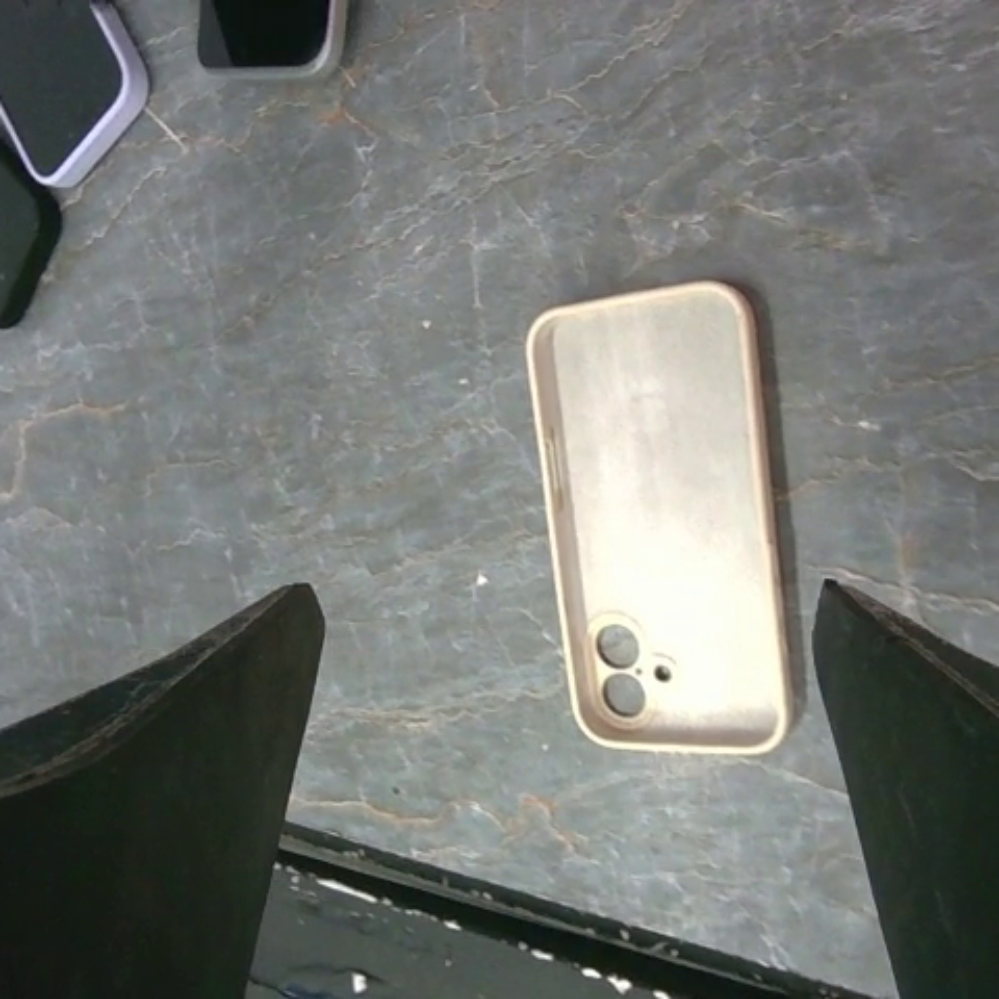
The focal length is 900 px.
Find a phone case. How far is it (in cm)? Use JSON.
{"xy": [637, 359], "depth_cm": 29.6}
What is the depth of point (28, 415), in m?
0.439
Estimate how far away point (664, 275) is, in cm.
29.0
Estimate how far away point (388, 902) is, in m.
0.381
